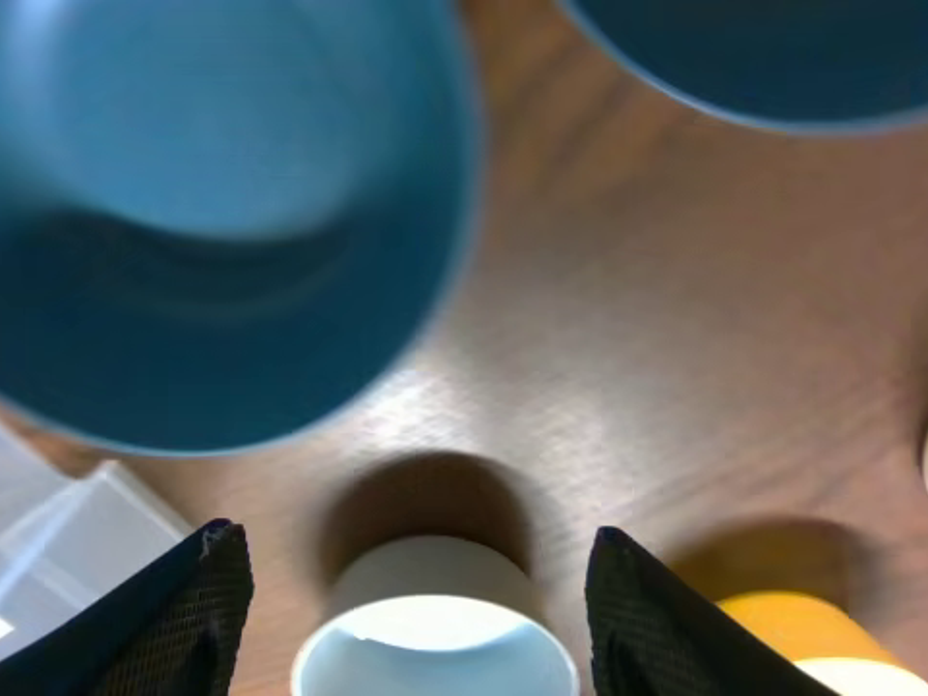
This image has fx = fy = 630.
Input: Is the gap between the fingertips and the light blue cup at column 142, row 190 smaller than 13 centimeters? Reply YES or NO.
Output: NO
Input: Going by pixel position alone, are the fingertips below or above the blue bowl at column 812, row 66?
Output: below
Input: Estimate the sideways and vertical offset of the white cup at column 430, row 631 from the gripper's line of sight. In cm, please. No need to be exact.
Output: 1 centimeter right; 19 centimeters down
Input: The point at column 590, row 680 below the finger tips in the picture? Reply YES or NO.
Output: YES
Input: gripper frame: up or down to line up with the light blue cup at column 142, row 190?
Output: up
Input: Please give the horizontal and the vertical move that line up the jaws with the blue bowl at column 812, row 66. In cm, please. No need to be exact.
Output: 11 centimeters right; 7 centimeters up
